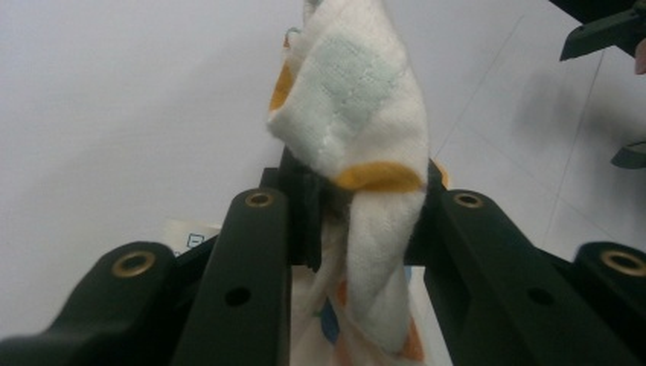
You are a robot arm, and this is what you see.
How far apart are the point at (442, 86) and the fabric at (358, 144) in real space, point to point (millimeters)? 206 mm
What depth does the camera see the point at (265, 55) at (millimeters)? 217 mm
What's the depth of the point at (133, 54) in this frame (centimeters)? 19.1 cm
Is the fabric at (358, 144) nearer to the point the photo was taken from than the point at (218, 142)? yes
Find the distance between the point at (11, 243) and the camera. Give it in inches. 5.4 in
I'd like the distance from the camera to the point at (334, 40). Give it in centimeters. 7.7 cm
